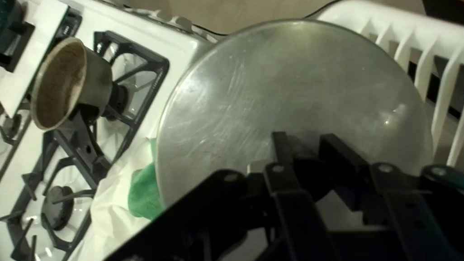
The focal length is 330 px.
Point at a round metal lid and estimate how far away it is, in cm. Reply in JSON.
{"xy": [295, 78], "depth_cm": 17.4}
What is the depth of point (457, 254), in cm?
7.5
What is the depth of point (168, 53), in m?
0.547
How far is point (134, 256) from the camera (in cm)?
8.4
